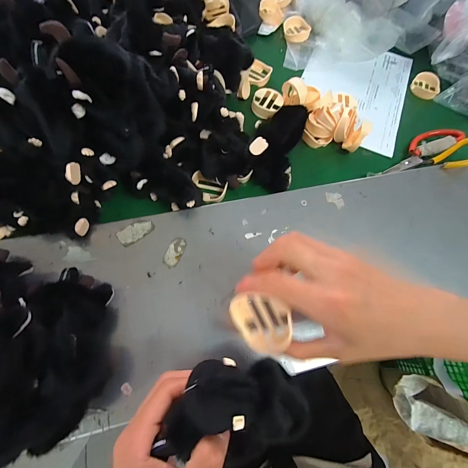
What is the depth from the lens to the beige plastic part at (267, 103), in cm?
47.5
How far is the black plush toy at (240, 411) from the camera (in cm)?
21.0
